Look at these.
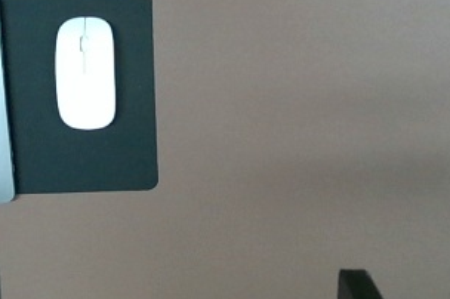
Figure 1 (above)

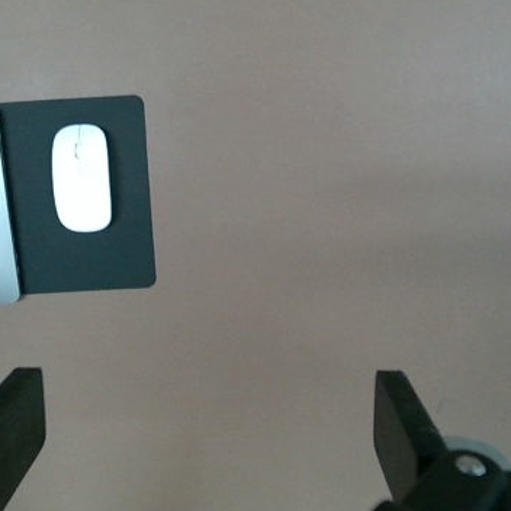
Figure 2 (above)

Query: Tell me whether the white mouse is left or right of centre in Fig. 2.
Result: Left
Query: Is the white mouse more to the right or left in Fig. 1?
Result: Left
